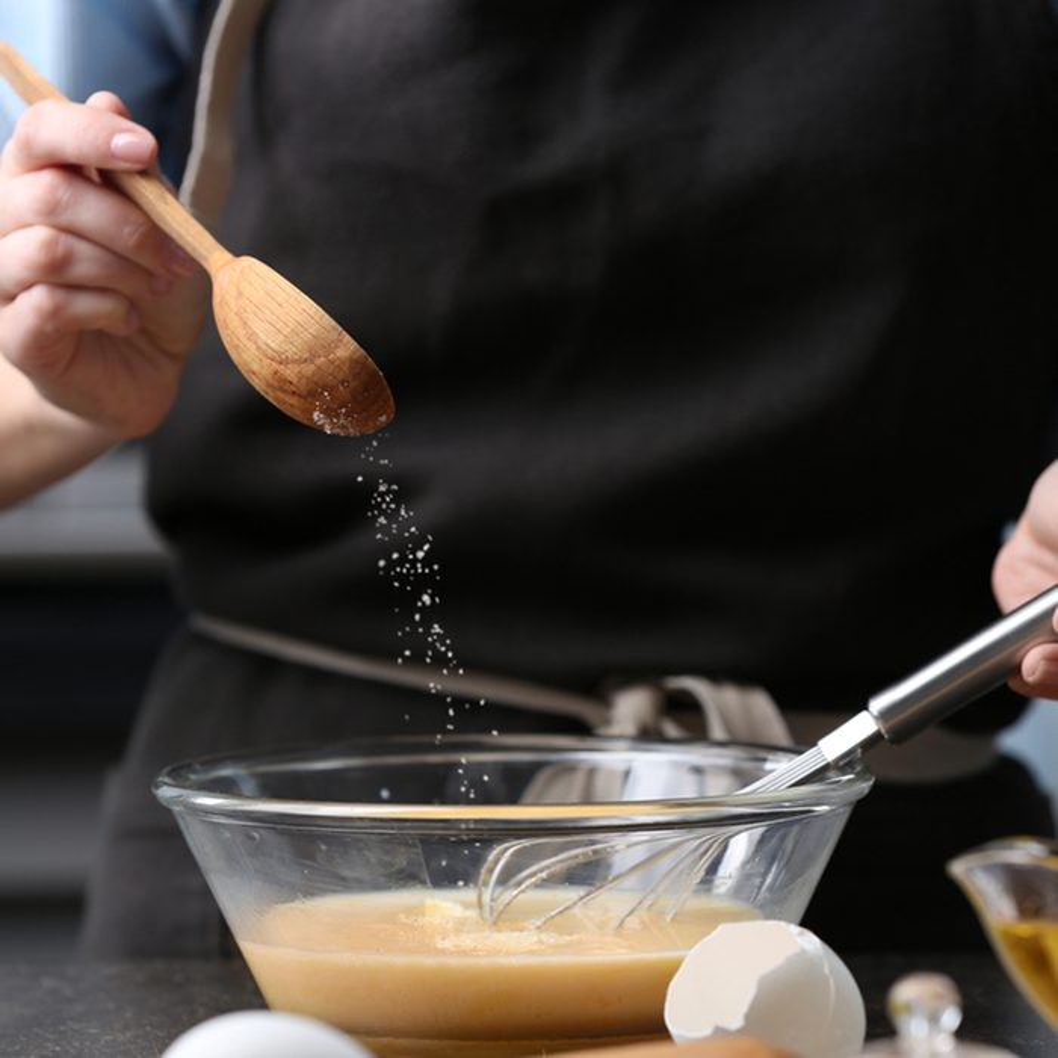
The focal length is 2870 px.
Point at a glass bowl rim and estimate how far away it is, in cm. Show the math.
Position in the image: (502, 819)
Opposite edges: (157, 783), (871, 783)
Span in pixels = 871 - 157 = 714 px
True span: about 21.0 cm
Distance from the camera = focal length * true span / span in pixels = 2870 * 21.0 / 714 = 84.4 cm
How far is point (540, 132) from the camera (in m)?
1.146
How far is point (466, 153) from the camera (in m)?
1.146
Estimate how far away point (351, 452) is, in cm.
115.5
